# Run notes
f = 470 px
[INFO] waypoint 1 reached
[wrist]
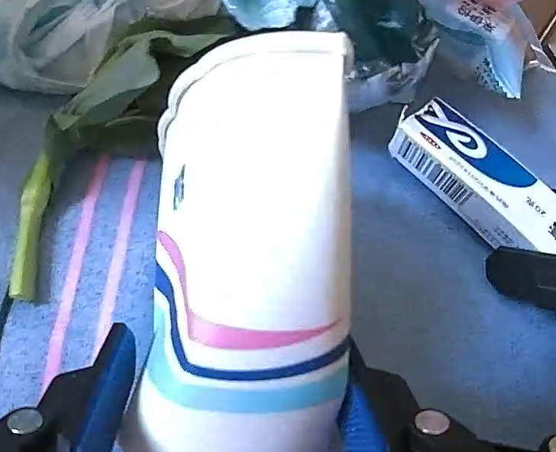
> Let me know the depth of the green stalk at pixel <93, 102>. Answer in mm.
137
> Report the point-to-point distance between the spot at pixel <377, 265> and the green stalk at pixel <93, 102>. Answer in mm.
111
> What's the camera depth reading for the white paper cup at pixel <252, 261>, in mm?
93
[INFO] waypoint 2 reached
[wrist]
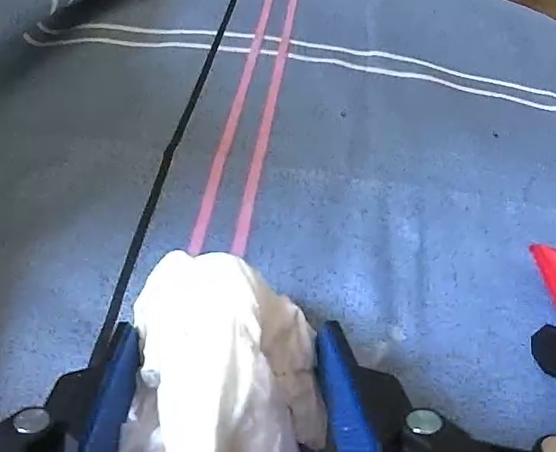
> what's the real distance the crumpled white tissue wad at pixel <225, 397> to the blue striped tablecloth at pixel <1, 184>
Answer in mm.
131
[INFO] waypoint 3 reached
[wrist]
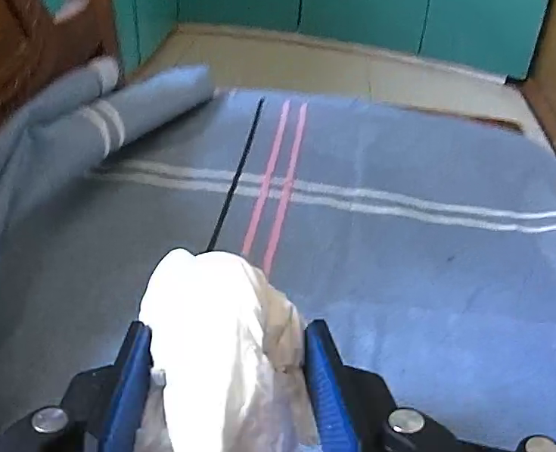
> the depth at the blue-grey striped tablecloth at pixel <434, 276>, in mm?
262
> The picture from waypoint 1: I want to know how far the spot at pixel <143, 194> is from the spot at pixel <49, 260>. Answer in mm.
41
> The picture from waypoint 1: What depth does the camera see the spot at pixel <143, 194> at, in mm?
160
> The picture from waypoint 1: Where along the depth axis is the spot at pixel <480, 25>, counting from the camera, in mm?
179
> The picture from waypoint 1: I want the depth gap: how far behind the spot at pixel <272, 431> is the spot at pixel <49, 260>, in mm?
50
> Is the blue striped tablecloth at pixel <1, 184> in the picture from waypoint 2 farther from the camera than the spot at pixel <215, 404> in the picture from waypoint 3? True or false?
True.
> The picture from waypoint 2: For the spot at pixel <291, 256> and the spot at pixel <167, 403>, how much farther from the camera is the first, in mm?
63
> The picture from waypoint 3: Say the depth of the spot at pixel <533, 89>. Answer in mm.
1431
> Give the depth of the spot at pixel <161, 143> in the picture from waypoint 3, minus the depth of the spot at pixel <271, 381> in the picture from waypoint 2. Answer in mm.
236
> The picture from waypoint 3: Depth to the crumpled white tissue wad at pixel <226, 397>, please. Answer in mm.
92
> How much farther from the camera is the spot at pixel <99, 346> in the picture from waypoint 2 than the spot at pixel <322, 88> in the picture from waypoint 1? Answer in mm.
35
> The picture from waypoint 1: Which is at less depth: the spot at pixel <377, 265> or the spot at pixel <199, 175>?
spot at pixel <199, 175>
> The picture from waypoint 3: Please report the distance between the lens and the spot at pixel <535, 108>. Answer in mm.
1394
